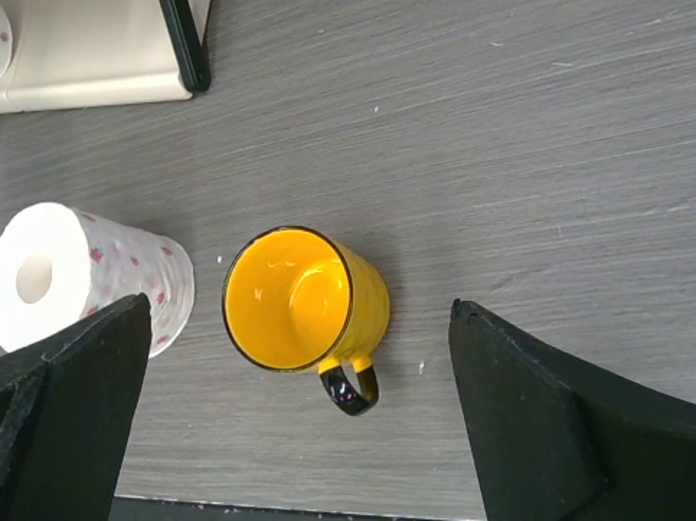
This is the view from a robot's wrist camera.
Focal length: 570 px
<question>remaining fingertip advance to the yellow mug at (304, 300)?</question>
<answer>around 153 mm</answer>
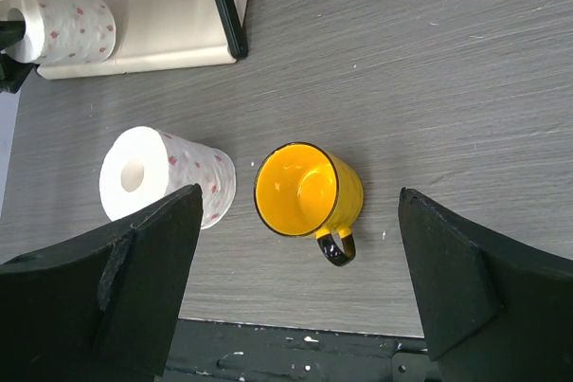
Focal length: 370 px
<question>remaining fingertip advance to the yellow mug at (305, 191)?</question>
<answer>around 153 mm</answer>
